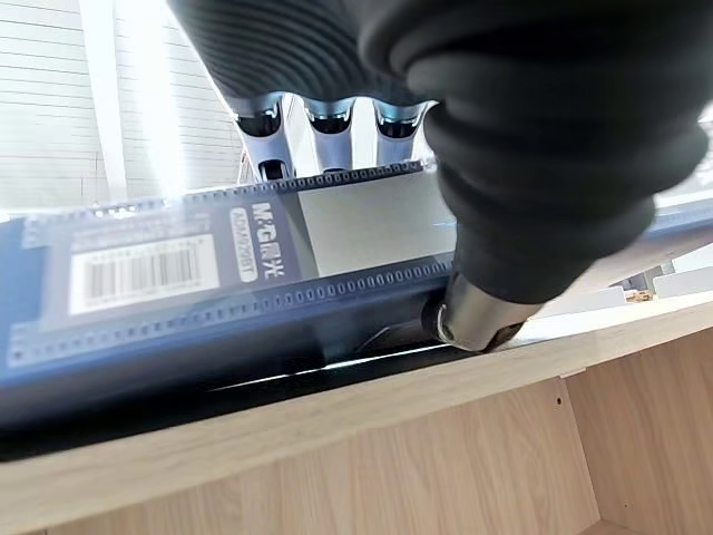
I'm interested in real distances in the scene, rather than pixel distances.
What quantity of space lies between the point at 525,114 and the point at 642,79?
0.013m

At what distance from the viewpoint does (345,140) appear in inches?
5.67

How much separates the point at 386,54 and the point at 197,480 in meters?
0.107

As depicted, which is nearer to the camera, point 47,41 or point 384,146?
point 384,146

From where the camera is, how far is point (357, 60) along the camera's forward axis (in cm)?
8.5

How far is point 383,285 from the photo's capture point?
0.109 metres

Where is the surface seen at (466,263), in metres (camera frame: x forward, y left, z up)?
(0.089, -0.026, 0.006)

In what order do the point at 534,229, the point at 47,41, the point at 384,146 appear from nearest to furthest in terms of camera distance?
the point at 534,229 < the point at 384,146 < the point at 47,41

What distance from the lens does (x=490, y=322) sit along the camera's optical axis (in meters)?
0.097

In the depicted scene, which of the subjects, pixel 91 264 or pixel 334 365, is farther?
pixel 334 365

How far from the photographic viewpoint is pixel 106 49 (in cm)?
134.7

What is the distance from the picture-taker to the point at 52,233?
3.91 inches

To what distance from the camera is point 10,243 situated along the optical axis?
0.313 feet

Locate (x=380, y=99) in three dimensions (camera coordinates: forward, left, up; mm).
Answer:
(109, -5, 59)

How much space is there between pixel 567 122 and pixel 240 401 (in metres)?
0.107

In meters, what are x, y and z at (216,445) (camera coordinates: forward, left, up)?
(0.095, 0.040, -0.043)

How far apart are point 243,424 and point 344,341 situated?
0.143 ft

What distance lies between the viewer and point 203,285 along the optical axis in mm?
97

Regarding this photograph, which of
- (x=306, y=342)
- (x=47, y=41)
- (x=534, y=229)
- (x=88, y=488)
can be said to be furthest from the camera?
(x=47, y=41)

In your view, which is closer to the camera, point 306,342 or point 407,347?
point 306,342

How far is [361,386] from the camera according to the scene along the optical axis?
0.112 m

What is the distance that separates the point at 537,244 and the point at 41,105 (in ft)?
6.868

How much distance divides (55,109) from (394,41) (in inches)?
81.06
